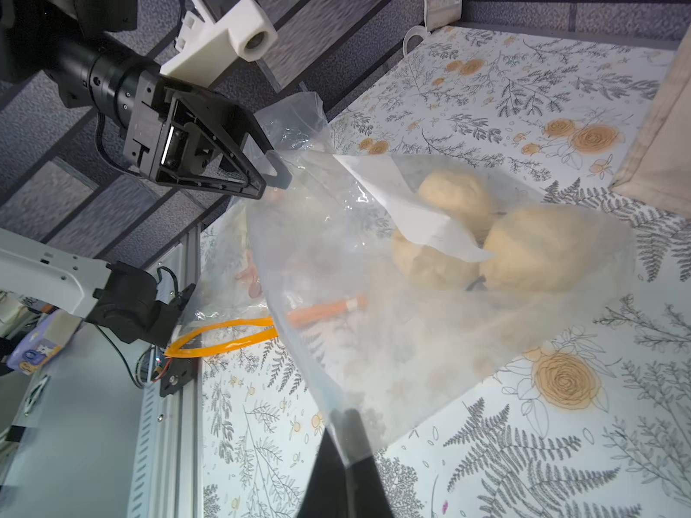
how far is it the point at <327, 54> to the point at <93, 304>
Measure in mm. Just about 608mm.
Is the camera more than 190mm away from the point at <570, 31>? (Y/N) Y
Which would the camera see as farther away: the point at <348, 65> or the point at <93, 304>? The more distant is the point at <348, 65>.
how far away is the point at <327, 54> from the camera in this shot
Measure in mm. Somewhere near 628mm.
Could you check if the point at <550, 144> is closer to the camera than 800mm? (Y/N) Y
